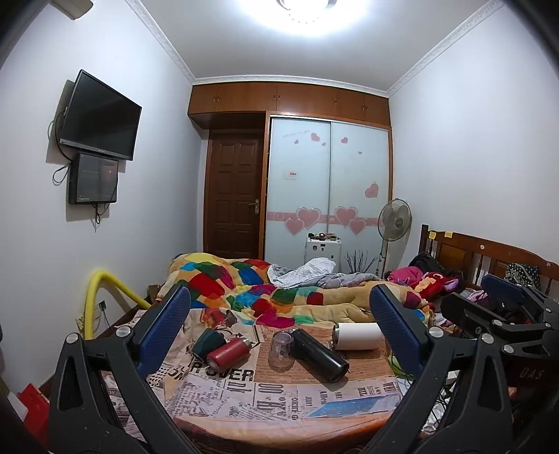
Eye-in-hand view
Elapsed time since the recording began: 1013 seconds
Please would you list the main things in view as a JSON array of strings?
["gripper", "table", "black bottle", "clear container", "red cylindrical object", "dark green cup", "white cylindrical object", "bed", "blankets", "standing fan", "wardrobe", "door", "wall-mounted screen", "yellow curved tube", "ceiling light"]
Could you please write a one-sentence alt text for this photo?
A black gripper reaches towards a table holding several containers in a bedroom with a rumpled bed and a heart-decorated wardrobe.
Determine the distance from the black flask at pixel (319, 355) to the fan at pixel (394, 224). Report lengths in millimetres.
Approximately 1781 millimeters
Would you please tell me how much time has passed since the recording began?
It has been 1013 seconds since the recording began.
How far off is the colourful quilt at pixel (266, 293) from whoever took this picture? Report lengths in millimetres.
Approximately 1060 millimeters
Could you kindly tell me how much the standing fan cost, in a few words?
Sorry, the photo can't show that.
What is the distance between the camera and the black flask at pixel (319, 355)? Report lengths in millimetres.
Approximately 455 millimeters
